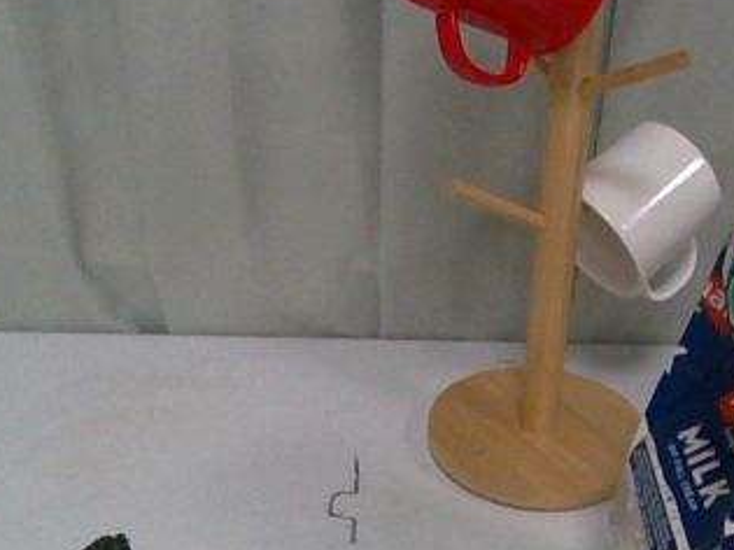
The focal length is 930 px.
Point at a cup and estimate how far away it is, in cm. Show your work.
Pixel: (651, 194)
Endpoints: (614, 292), (673, 130)
Size in the image = sqrt((673 - 614)**2 + (292 - 130)**2) = 172 px
Actual size ~ 9.0 cm
Distance = focal length * actual size / size in the image = 930 * 9.0 / 172 = 48.7 cm
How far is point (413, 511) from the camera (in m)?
0.493
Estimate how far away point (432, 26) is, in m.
0.489
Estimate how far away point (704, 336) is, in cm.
35.6
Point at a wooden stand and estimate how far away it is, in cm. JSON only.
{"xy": [532, 434], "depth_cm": 52.7}
